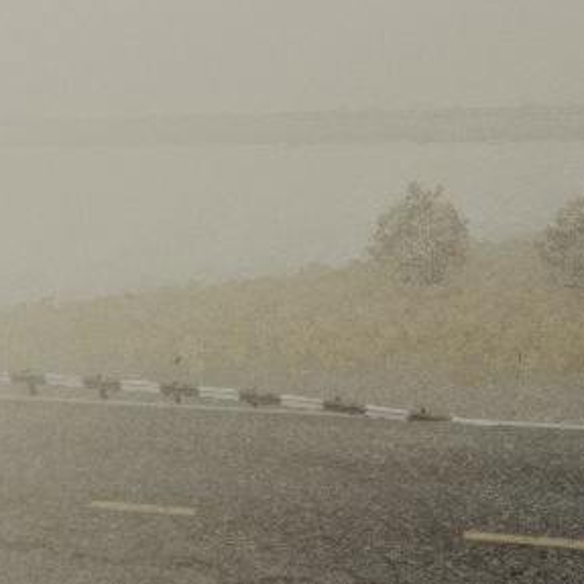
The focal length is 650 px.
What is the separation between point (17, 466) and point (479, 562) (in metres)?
9.99

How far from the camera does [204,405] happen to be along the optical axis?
52.7ft

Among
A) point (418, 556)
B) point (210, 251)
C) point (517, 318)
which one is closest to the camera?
point (418, 556)

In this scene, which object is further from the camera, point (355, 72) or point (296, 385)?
point (355, 72)

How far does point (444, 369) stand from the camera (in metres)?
16.9

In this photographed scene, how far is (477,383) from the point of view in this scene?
53.1ft

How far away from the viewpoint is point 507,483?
12490 mm

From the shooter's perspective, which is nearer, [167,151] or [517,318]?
[517,318]

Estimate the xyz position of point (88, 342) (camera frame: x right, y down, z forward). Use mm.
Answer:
(-5969, 1579, 19455)

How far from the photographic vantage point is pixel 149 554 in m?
11.7

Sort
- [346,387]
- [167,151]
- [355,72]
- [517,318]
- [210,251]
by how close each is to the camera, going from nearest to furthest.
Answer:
1. [346,387]
2. [517,318]
3. [210,251]
4. [167,151]
5. [355,72]

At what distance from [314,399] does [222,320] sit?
6.18 metres

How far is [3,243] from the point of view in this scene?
30453 mm

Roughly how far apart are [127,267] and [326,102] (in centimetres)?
3360

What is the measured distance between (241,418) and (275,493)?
2.93 m

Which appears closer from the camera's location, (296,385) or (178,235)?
(296,385)

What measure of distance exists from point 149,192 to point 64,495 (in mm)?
24736

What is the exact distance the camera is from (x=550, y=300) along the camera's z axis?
19472 millimetres

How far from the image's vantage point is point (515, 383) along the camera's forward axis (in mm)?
16020
